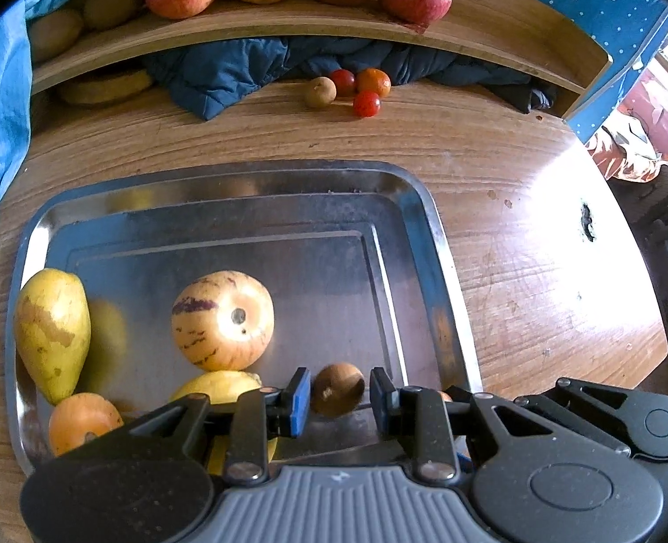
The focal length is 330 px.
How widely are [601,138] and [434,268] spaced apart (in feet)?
4.645

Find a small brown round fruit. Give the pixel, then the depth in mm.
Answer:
(338,390), 142 mm

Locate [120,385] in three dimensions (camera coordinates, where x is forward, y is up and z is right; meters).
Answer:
(0.151, -0.063, -0.123)

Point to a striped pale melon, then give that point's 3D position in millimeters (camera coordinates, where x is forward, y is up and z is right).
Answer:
(223, 319), at (139, -21, -49)

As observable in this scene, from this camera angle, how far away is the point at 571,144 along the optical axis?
0.333 metres

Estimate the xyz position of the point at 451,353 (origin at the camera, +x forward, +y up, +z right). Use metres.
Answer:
(0.186, -0.049, 0.071)

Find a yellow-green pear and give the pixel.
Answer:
(51, 330)

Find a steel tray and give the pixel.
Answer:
(250, 178)

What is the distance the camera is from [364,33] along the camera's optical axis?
23.2cm

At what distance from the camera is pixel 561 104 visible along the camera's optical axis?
0.339 m

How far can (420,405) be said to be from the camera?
8.7cm

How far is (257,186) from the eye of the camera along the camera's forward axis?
0.209 m

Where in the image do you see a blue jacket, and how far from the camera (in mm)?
(232, 74), 230 mm

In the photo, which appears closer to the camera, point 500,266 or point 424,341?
point 424,341

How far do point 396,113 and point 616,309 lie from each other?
0.297 metres

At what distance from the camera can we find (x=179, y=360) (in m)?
0.164

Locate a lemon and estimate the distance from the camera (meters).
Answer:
(219, 386), 0.125 meters

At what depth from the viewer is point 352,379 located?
145mm

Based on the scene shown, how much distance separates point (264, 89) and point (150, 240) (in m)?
0.172

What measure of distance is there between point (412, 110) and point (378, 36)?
80 mm

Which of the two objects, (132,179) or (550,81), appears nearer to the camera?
(132,179)

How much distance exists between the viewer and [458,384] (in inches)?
7.01
